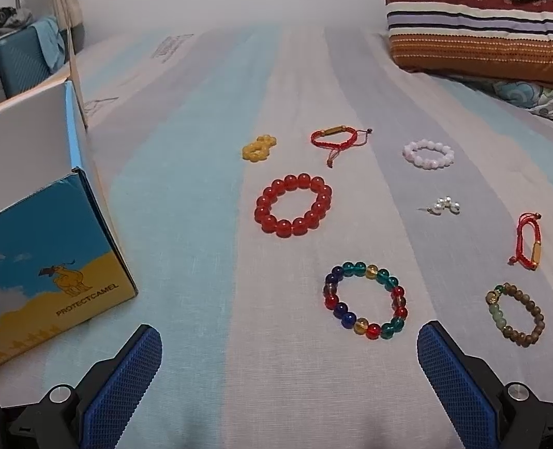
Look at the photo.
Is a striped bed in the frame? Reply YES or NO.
YES

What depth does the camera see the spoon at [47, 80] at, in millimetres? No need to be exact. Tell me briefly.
I can't find the spoon in this picture.

